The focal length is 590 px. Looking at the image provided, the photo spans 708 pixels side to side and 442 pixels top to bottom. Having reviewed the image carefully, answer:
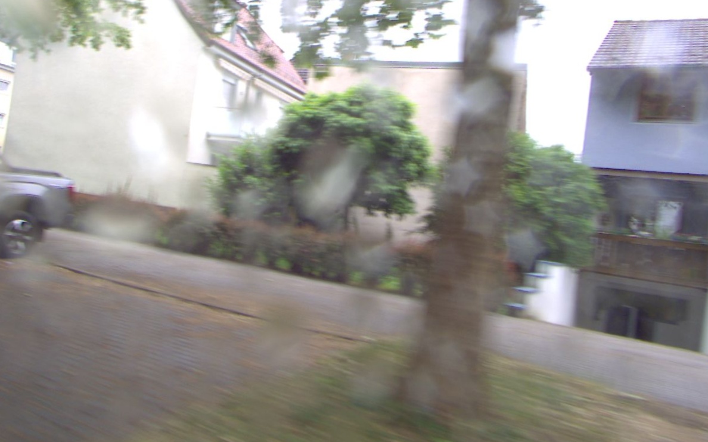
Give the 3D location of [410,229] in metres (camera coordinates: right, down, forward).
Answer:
(1.74, 0.24, 18.50)

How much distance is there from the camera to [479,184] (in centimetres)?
395

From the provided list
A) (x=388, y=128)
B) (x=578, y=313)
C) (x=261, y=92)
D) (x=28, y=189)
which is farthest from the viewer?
(x=261, y=92)

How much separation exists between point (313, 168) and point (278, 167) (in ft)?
2.98

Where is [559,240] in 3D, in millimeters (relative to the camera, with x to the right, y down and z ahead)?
(4698, 424, 13960)

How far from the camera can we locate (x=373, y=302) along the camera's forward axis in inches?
379

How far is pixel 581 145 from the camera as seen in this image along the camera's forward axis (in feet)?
52.9

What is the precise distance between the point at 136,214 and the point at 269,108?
44.8 feet

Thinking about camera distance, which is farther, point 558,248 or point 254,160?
point 254,160

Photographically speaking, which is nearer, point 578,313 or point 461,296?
point 461,296

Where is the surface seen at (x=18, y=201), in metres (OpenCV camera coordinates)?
(-5.58, -0.31, 9.39)

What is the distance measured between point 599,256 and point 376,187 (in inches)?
278

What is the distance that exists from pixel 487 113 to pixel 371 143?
998 centimetres

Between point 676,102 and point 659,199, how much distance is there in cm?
266

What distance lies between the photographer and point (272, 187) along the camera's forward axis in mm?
15425

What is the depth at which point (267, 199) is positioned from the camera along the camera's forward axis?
55.3ft

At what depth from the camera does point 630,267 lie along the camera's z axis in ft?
49.9

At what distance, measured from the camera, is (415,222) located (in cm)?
1847

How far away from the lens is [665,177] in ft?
50.2

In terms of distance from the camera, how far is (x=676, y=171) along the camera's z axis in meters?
15.2

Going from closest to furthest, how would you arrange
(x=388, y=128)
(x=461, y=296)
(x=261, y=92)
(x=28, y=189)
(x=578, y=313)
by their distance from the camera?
(x=461, y=296), (x=28, y=189), (x=388, y=128), (x=578, y=313), (x=261, y=92)

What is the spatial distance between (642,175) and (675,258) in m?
2.20

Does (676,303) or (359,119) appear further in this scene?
(676,303)
